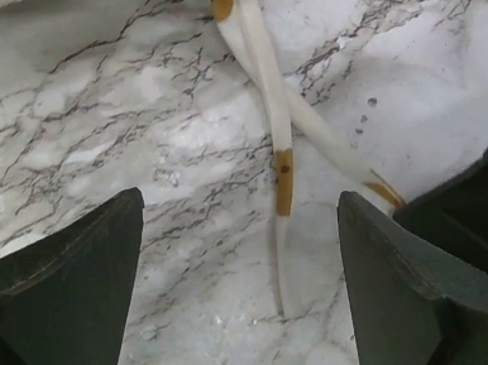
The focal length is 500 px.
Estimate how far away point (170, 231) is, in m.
0.227
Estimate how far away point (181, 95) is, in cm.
24.0
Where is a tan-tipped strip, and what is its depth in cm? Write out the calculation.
Position in the image: (285, 158)
Endpoints: (283, 150), (283, 216)
Span in the image = 216 - 150 = 66 px
Actual span ~ 3.2 cm
Distance = focal length * actual span / span in the image = 500 * 3.2 / 66 = 24.2 cm
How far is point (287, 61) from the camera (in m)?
0.263
